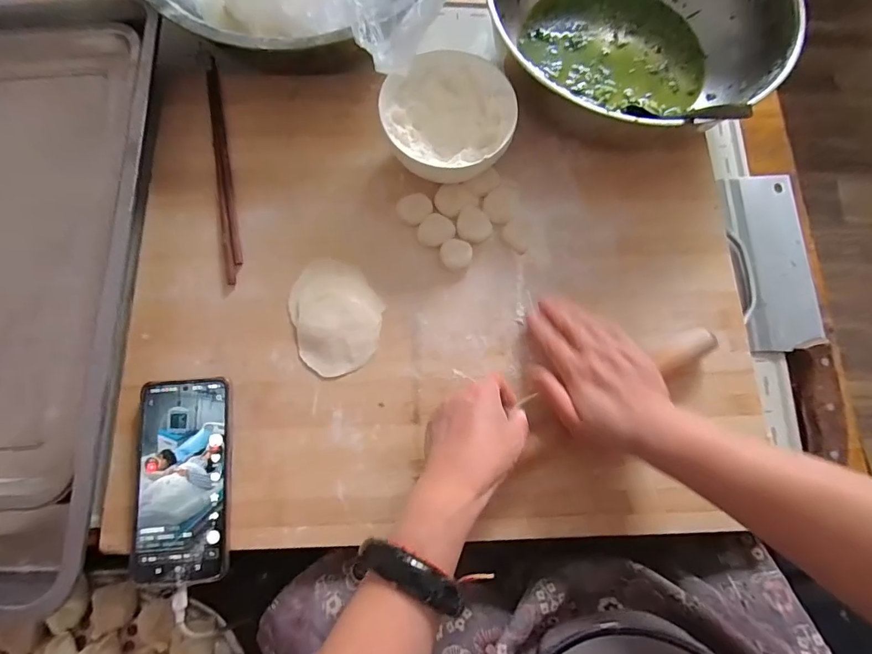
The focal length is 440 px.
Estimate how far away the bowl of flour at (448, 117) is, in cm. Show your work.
Endpoints: (379, 116), (518, 116)
True size ≈ 13.8 cm
Apparent size = 518 - 379 = 139 px
Depth = focal length * true size / apparent size = 440 * 13.8 / 139 = 43.7 cm
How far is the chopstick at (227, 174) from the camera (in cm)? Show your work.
Endpoints: (210, 61), (236, 266)
True size ≈ 21.5 cm
Apparent size = sqrt((236 - 210)^2 + (266 - 61)^2) = 207 px
Depth = focal length * true size / apparent size = 440 * 21.5 / 207 = 45.7 cm
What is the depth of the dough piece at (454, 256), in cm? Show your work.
Endpoints: (439, 254), (473, 254)
True size ≈ 3.3 cm
Apparent size = 473 - 439 = 34 px
Depth = focal length * true size / apparent size = 440 * 3.3 / 34 = 42.7 cm
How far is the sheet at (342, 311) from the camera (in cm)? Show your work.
Endpoints: (332, 259), (332, 378)
True size ≈ 11.2 cm
Apparent size = 378 - 259 = 119 px
Depth = focal length * true size / apparent size = 440 * 11.2 / 119 = 41.4 cm
